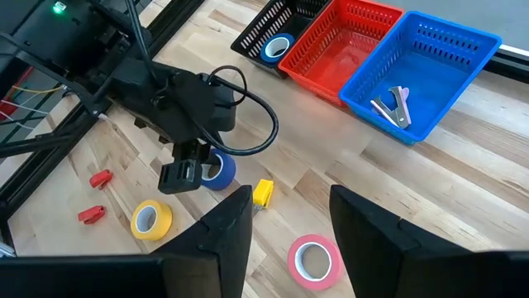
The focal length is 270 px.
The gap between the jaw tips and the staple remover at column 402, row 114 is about 29 cm.
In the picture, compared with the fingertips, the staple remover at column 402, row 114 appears higher.
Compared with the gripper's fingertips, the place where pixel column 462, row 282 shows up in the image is lower.
